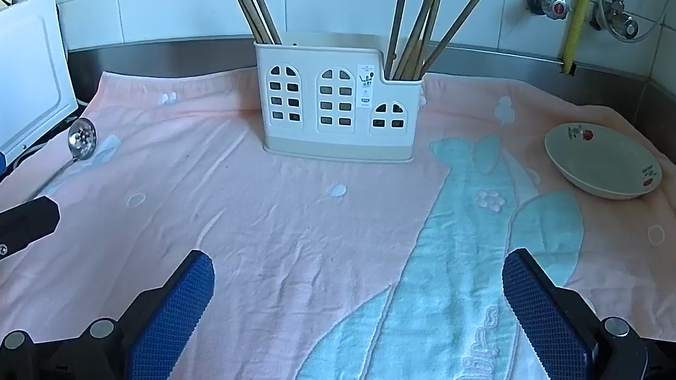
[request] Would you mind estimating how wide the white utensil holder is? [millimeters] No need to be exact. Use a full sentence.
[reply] From the image, the width of the white utensil holder is estimated at 189 millimetres.
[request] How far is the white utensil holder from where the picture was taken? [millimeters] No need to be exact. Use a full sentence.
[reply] The white utensil holder has a depth from the camera of 410 millimetres.
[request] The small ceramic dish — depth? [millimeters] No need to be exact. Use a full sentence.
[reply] The depth of the small ceramic dish is 436 millimetres.
